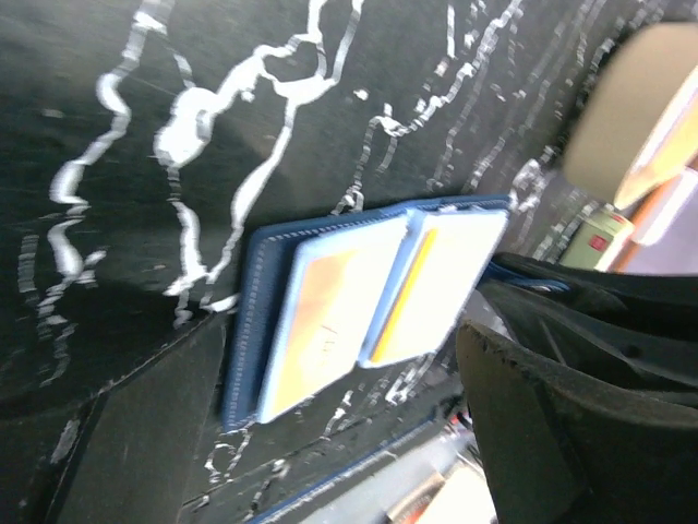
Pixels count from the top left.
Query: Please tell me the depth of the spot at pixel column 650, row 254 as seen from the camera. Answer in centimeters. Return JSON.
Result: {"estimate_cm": 66.6}
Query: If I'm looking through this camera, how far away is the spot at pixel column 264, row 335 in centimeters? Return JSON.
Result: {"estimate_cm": 16.2}
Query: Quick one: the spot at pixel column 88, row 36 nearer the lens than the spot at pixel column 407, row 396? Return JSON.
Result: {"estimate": true}
